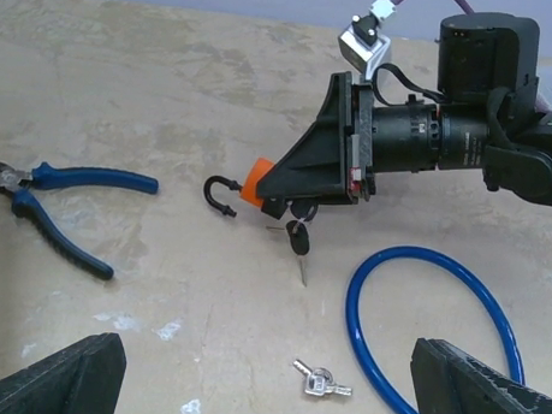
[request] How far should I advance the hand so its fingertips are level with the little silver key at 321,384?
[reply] 135 millimetres.
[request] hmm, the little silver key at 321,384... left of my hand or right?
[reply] Right, no doubt.
